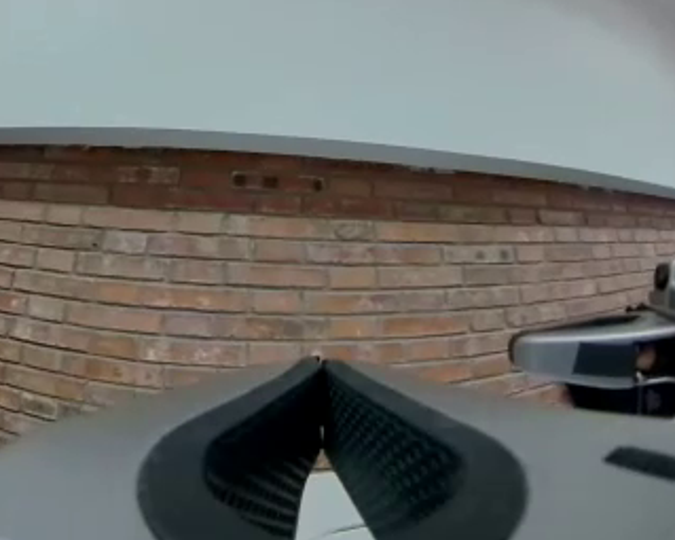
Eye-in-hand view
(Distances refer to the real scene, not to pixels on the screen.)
Kindly provide the distance between pixel [202, 310] and pixel [98, 183].
Answer:
roughly 0.435m
How far is pixel [568, 231] away from pixel [191, 278]?
Answer:
I get 1.165m.
Which is further into the scene, pixel [202, 310] or pixel [568, 231]?
Answer:
Pixel [568, 231] is farther.
In this picture, how far from the camera is pixel [98, 183]?
Answer:
It's roughly 0.681m from the lens.
Give the depth of pixel [174, 187] relative to the camera.
Answer:
Maybe 0.724m.
